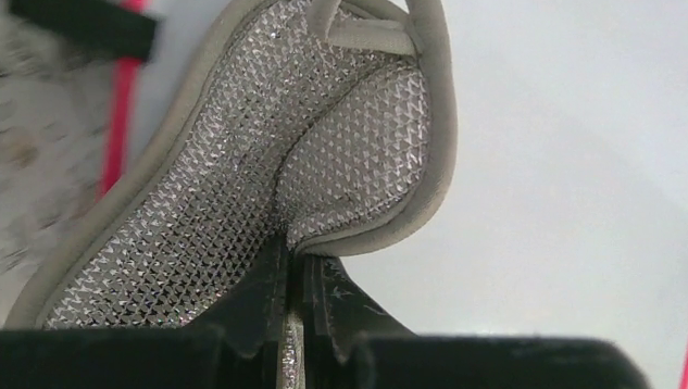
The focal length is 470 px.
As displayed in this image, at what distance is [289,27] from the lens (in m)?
0.13

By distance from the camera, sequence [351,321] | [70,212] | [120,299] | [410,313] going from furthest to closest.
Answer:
[410,313], [70,212], [120,299], [351,321]

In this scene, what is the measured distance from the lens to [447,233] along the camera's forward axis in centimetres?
20.2

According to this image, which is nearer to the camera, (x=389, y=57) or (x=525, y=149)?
(x=389, y=57)

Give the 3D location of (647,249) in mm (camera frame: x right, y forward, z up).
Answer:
(155, 251, -28)

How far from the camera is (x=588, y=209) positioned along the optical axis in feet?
0.77

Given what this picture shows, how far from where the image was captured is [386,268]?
0.19 metres

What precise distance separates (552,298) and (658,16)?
145 millimetres

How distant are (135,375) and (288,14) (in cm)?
11.4

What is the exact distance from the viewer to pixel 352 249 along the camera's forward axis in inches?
4.78

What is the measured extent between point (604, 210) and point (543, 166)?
0.04 meters

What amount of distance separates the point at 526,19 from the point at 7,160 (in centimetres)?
20.7

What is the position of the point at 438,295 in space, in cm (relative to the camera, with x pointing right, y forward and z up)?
(4.0, 20.3, -4.3)

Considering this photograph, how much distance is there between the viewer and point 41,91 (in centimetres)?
12.7

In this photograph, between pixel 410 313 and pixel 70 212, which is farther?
pixel 410 313

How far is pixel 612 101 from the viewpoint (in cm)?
23.2

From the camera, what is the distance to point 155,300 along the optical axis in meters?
0.12

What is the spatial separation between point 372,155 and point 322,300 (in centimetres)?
4.5

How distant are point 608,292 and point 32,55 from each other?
26.3 centimetres

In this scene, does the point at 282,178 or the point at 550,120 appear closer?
the point at 282,178

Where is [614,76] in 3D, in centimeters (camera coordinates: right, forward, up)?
(12.8, 23.1, 5.6)

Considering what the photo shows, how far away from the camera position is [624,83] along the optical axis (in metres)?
0.23

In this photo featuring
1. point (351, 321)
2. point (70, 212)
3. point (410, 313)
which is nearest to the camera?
point (351, 321)
